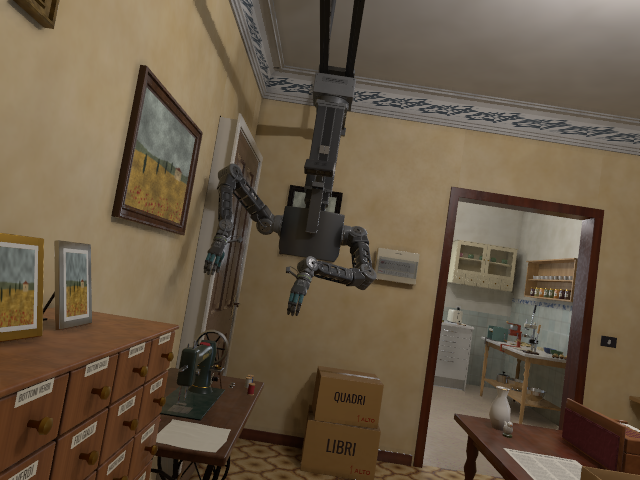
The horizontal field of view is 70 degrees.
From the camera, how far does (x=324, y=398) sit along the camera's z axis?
3.09m

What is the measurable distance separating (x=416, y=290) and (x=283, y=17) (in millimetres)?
2145

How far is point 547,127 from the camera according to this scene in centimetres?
360.1

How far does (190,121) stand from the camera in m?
1.98

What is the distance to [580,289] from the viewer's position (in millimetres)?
3611

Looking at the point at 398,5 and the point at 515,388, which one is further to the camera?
the point at 515,388

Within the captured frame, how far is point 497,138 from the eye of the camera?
11.904 feet

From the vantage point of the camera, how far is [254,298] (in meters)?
3.54

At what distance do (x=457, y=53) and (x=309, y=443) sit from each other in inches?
108.17

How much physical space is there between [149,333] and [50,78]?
62.9 cm

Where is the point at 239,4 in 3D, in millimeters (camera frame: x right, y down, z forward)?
(-432, -1262, 2445)

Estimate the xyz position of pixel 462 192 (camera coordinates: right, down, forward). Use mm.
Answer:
(1120, -373, 3584)

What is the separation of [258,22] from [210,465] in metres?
2.53

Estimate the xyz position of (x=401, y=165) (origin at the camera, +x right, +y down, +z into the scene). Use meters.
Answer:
(0.646, -0.590, 3.613)

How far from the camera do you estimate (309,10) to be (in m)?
2.72

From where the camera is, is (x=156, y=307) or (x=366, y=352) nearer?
(x=156, y=307)

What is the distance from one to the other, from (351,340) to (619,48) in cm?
254.6

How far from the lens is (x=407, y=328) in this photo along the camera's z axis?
3519 millimetres

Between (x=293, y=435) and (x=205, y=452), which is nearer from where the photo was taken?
(x=205, y=452)

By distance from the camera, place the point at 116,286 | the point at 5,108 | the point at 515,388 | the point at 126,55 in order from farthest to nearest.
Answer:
the point at 515,388, the point at 116,286, the point at 126,55, the point at 5,108

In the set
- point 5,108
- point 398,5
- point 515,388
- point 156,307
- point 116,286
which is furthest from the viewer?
point 515,388

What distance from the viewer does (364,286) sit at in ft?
7.20

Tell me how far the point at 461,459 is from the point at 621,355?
149.1 centimetres
